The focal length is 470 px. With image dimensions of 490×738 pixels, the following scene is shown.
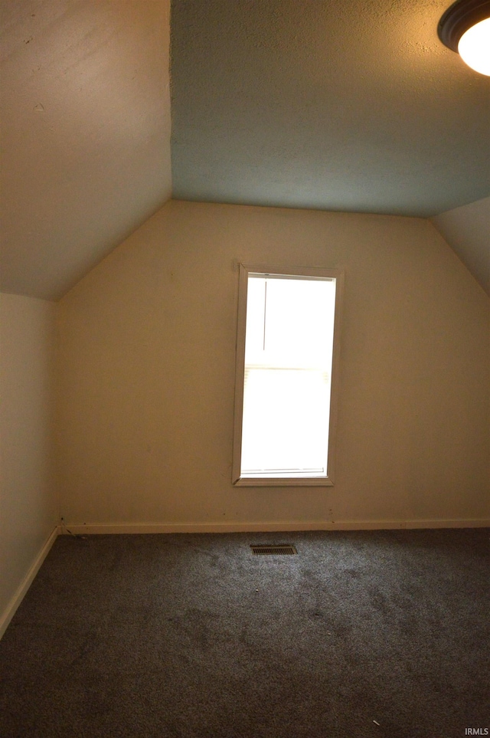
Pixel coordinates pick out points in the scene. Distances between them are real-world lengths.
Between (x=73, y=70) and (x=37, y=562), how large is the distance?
2.73 meters

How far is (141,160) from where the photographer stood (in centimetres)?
214

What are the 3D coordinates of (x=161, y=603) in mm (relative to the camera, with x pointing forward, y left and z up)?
(2643, 467, -1306)

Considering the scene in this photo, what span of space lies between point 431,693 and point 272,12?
2611 millimetres

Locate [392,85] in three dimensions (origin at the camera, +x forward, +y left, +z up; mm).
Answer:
(1653, -514, 988)

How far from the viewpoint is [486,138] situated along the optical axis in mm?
2082

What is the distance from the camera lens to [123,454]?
3461 millimetres

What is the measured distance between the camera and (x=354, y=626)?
251cm

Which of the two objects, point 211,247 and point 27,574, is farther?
point 211,247

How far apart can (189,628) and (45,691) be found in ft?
2.35

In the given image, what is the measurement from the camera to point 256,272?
11.4ft

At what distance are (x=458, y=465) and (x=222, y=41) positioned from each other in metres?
3.48

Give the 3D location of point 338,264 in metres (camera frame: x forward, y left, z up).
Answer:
(3.56, -0.70, 0.79)

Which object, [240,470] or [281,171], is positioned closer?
[281,171]

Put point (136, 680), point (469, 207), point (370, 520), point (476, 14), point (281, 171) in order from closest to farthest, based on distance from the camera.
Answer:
point (476, 14)
point (136, 680)
point (281, 171)
point (469, 207)
point (370, 520)

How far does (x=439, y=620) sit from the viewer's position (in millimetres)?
2600

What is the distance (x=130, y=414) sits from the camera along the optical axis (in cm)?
345

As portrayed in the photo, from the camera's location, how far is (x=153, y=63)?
1.49 metres

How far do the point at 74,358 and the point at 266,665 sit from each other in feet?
7.45

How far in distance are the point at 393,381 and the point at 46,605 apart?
2.77m

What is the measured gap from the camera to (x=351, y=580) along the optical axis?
2.97 meters

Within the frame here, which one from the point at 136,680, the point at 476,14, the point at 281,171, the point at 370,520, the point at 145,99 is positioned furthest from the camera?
the point at 370,520
